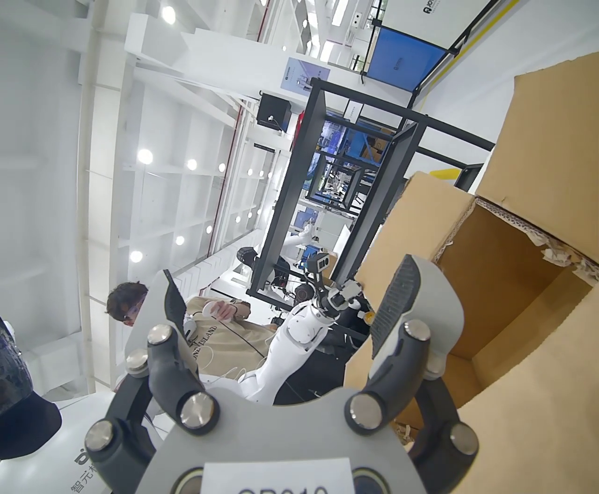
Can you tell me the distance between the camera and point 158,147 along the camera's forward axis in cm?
383.4

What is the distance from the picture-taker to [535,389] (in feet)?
0.38

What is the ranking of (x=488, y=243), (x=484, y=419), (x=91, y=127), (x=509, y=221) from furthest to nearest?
(x=91, y=127)
(x=488, y=243)
(x=509, y=221)
(x=484, y=419)

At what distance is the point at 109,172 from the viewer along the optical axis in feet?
9.87

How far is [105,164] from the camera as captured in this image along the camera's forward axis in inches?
117.51

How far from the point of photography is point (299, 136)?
0.73 m

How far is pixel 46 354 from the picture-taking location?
2.92 metres

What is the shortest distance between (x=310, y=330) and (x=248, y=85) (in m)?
3.75

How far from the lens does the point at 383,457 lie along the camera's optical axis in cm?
4.9

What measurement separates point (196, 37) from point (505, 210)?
4438 millimetres

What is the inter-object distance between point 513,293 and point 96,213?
4280mm

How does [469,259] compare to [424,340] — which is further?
[469,259]

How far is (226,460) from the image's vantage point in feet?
0.16

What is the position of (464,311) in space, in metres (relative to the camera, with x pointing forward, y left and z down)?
(0.311, -0.240, 0.094)

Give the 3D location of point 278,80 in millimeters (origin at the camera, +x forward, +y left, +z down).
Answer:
(3191, 230, -2378)

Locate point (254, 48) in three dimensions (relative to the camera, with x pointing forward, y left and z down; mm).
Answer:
(3103, 561, -2806)

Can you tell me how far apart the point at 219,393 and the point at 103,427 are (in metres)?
0.03

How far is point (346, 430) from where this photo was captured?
0.178 feet

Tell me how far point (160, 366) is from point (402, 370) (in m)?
0.07

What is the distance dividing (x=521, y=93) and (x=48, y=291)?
4.64m

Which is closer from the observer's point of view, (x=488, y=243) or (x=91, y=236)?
(x=488, y=243)

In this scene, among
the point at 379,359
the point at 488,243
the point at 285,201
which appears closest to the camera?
the point at 379,359

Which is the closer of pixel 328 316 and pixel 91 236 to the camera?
pixel 328 316
